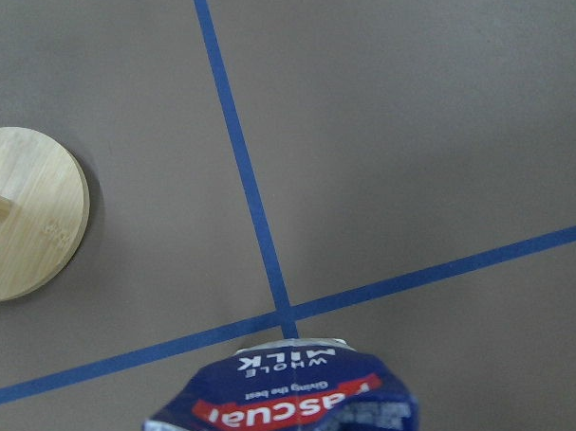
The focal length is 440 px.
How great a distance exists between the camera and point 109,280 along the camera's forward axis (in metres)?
0.307

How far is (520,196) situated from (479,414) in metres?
0.150

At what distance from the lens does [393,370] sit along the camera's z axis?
0.289 m

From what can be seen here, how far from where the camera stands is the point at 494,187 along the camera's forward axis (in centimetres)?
31.5

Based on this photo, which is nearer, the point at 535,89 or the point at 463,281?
the point at 463,281

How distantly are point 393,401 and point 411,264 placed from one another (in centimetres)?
21.3

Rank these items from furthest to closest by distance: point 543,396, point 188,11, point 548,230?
point 188,11, point 548,230, point 543,396

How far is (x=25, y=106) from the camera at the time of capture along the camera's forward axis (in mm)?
341

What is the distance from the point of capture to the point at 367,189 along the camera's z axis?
31.7 centimetres

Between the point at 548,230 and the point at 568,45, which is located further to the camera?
the point at 568,45

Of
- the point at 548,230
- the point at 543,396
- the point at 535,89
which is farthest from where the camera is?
the point at 535,89

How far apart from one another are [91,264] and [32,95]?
0.146 m

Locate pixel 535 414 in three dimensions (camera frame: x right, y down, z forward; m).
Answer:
(0.157, 0.127, 0.280)

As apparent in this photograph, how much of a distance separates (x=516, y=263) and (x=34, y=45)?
1.317 feet

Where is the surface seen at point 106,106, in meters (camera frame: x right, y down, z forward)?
(-0.139, -0.084, 0.339)

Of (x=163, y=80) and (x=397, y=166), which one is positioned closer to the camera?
(x=397, y=166)

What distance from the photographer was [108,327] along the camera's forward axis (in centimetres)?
30.0

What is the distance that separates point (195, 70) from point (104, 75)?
7.2 centimetres

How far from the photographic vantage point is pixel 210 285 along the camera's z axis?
305mm

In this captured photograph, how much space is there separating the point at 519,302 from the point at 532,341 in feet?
0.085

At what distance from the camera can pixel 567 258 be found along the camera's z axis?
11.90 inches

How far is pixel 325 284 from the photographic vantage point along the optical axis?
0.993 ft

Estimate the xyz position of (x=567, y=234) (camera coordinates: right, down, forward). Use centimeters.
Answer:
(19.3, 1.3, 30.6)
